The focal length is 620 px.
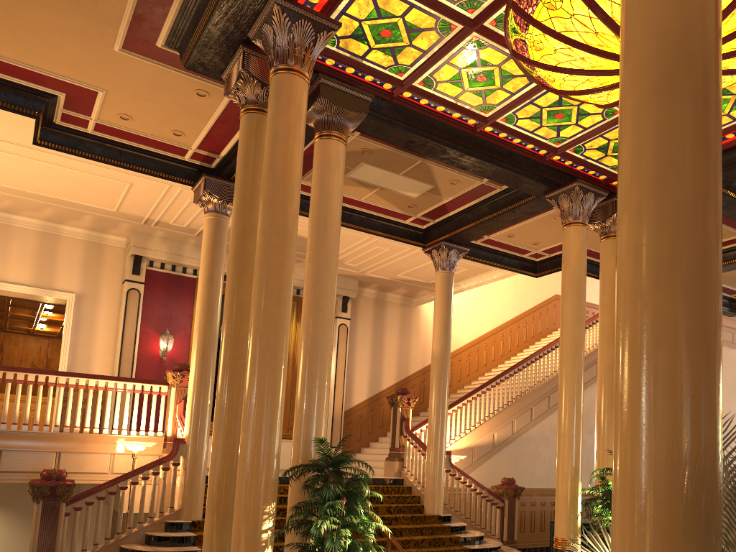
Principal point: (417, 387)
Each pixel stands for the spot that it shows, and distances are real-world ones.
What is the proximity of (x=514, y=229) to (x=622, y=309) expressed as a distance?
32.3ft

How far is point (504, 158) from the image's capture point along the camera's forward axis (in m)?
8.49

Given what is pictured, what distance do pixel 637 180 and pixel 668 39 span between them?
0.50 m

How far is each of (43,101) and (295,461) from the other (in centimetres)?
562

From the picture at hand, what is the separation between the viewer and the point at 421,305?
17.6 m

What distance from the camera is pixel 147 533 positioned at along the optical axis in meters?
8.38

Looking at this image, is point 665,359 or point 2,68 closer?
point 665,359

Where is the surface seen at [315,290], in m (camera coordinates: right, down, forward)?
(-1.09, -1.02, 6.58)

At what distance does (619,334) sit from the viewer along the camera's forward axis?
218 cm

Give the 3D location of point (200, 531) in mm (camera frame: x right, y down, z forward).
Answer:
(-3013, 2020, 8755)

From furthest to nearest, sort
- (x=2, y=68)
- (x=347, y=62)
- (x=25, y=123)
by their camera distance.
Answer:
1. (x=25, y=123)
2. (x=2, y=68)
3. (x=347, y=62)

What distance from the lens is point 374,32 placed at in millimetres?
6312

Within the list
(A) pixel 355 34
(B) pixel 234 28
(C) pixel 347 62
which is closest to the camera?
(B) pixel 234 28

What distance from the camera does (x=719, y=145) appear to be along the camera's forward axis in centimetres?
216

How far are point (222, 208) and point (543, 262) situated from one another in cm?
686

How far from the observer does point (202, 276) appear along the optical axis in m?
9.14

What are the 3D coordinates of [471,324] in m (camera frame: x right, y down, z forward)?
(1.60, -1.86, 18.54)

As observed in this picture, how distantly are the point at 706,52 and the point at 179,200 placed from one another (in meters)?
10.7

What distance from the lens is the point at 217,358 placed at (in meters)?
14.0

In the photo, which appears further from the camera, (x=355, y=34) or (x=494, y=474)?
(x=494, y=474)

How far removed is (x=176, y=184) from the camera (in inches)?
412

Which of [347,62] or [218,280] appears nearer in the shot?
[347,62]

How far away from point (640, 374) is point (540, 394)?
1270cm
